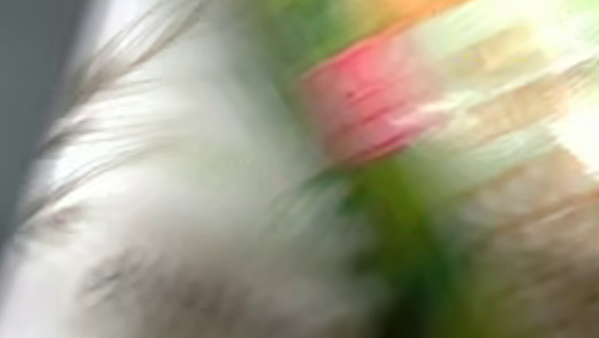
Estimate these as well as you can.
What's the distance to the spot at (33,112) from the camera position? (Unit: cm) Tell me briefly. The spot at (33,112) is at a depth of 15.2 cm.
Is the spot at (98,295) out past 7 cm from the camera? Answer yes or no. yes
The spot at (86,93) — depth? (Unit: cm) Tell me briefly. The spot at (86,93) has a depth from the camera of 11.8 cm.
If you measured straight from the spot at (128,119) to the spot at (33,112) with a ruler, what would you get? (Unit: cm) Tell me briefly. Going straight from the spot at (128,119) to the spot at (33,112) covers 4.6 cm.
